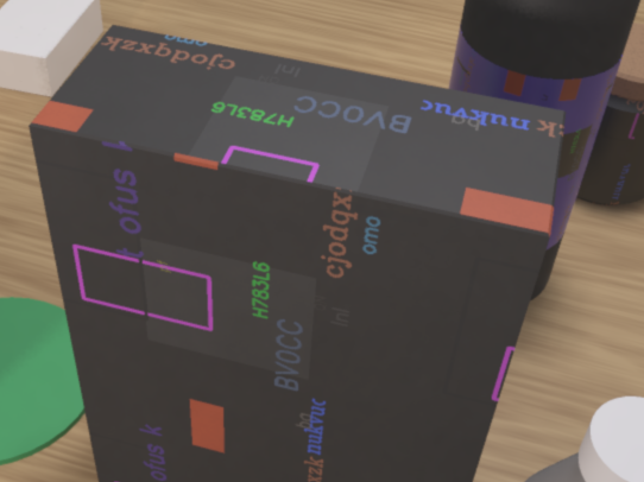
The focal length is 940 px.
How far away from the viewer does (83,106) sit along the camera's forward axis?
28.4 centimetres

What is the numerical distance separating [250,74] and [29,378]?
234 mm

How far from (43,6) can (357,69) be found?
0.747 ft

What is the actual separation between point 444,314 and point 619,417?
0.190 feet

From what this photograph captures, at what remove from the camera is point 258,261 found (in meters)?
0.290

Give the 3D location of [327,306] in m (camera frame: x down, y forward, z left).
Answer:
(0.021, 0.296, -0.002)

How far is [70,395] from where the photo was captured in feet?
1.489

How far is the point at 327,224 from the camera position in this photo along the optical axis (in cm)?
27.3

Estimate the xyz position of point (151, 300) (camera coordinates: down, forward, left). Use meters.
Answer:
(0.020, 0.317, 0.058)

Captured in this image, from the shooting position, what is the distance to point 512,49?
412 mm

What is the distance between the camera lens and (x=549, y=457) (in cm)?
45.0

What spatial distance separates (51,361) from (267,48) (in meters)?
0.322

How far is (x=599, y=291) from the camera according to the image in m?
0.533

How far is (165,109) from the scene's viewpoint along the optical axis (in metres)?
0.285

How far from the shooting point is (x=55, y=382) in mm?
459

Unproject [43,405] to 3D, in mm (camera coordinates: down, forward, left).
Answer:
(80, 449, 135)
